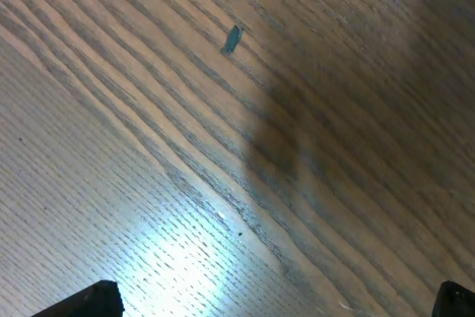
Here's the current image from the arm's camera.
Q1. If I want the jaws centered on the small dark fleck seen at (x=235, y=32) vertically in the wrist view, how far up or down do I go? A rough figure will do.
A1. Up: 7 centimeters

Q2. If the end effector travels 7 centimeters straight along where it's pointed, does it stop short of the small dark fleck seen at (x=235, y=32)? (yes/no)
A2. Yes

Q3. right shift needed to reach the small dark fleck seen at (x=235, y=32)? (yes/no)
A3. No

